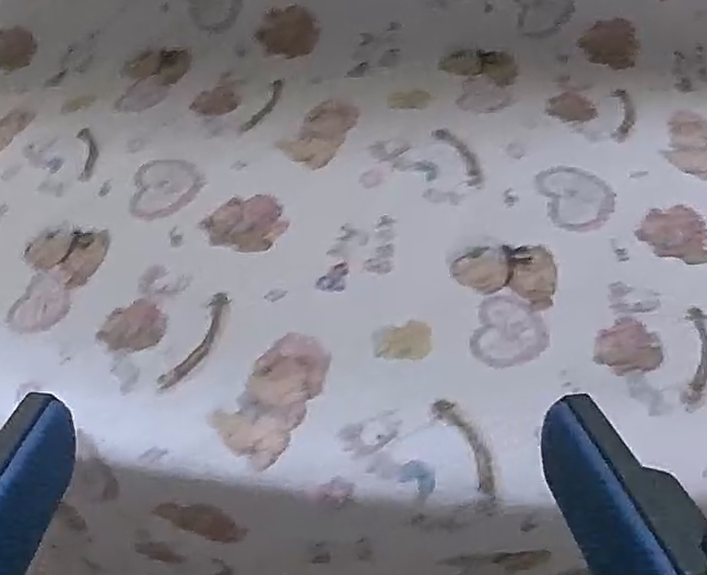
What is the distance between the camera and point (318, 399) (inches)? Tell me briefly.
The distance from the camera to point (318, 399) is 8.1 in.
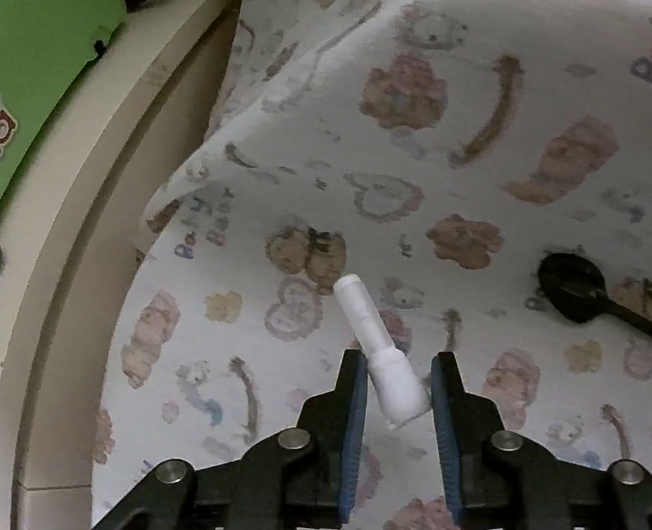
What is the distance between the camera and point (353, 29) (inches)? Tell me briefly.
The distance from the camera to point (353, 29) is 4.2 in.
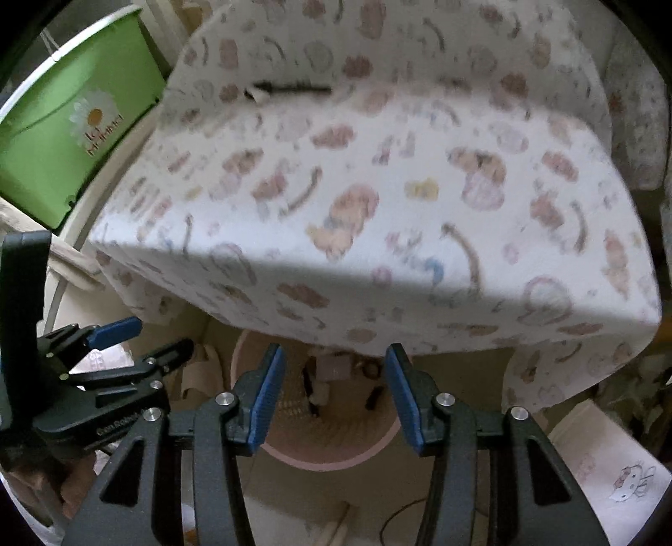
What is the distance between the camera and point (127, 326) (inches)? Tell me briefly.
The distance from the camera to point (127, 326) is 6.8 in.
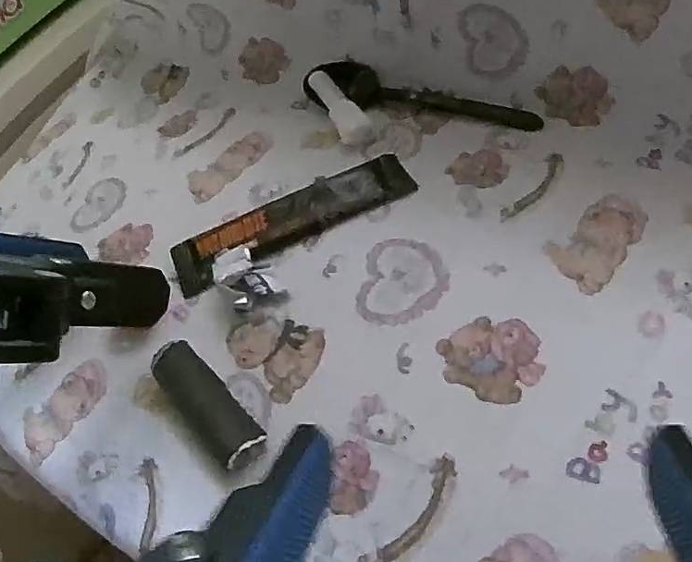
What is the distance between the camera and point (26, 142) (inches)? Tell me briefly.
The distance from the camera to point (26, 142) is 16.0 in.
